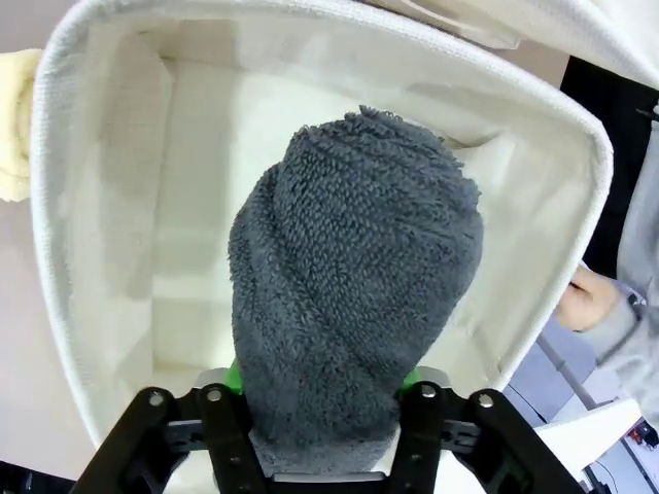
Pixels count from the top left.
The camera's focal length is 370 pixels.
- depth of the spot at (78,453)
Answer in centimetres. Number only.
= 33.4
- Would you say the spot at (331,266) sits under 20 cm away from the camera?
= yes
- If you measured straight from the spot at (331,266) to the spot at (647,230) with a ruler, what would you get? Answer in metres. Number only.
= 0.412
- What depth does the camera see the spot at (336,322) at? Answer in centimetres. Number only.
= 9.3
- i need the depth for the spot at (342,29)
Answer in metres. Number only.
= 0.100
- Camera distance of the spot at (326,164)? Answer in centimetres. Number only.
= 8.7
